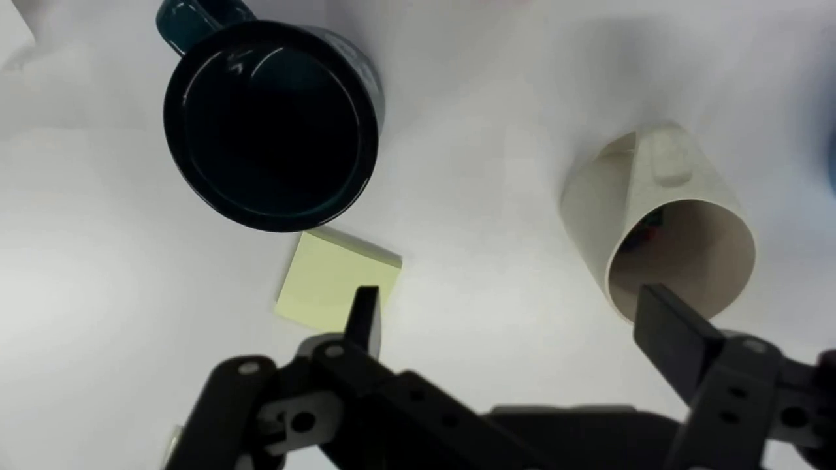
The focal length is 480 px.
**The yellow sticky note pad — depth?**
about 356 mm

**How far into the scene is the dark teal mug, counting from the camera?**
about 298 mm

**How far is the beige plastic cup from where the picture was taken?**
about 279 mm

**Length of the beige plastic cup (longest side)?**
about 124 mm

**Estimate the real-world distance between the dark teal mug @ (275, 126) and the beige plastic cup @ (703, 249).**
about 266 mm

